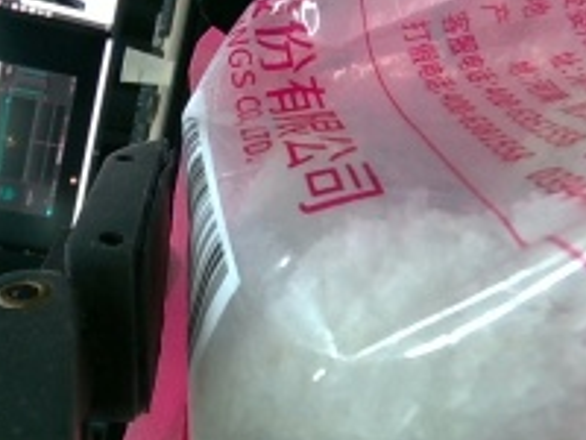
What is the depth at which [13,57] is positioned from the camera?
1.56 m

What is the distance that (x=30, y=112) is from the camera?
5.193ft

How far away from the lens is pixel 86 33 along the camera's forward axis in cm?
160.5

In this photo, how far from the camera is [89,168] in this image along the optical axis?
5.329 feet

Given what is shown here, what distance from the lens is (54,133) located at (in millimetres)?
1600

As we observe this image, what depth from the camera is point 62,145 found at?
5.274 ft

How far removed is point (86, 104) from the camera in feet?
5.30
